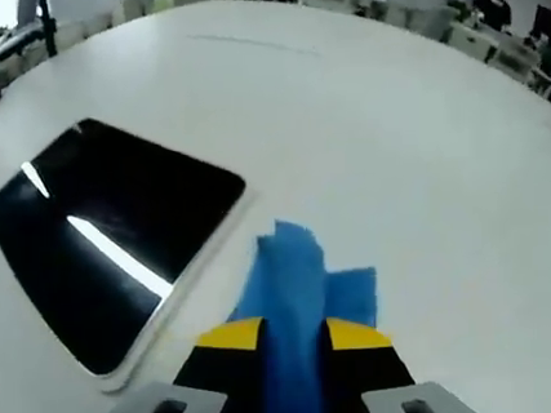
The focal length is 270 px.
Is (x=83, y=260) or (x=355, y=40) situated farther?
(x=355, y=40)

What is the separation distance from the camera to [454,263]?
0.15m

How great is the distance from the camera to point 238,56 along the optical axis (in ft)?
1.22

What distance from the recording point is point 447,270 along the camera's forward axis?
0.15 meters

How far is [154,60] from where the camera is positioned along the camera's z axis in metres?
0.37

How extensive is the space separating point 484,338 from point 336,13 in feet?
3.35

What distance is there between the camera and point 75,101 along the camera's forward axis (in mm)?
283

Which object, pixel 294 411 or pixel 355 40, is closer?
pixel 294 411

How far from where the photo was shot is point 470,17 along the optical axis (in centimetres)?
192.5

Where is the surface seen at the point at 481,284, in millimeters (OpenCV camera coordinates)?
(141, 55, 142)

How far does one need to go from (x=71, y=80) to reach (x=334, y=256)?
497 mm

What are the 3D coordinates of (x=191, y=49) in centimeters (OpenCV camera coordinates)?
(-14.6, -26.9, 39.8)

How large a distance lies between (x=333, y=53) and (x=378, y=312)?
0.43m

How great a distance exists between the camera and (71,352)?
9.8 cm

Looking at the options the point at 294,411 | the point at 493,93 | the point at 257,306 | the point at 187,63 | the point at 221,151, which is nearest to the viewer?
the point at 294,411

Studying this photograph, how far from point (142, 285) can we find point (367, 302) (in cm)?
11.7

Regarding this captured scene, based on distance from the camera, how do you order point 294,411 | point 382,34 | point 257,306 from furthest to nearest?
point 382,34, point 257,306, point 294,411

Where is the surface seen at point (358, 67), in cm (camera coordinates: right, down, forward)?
(12.9, -21.7, 37.4)

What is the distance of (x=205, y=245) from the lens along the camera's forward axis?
150 mm

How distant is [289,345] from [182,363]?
0.191 ft

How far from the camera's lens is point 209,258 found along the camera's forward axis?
0.15 meters

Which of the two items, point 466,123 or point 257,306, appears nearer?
point 257,306

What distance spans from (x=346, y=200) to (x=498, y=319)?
0.14 m
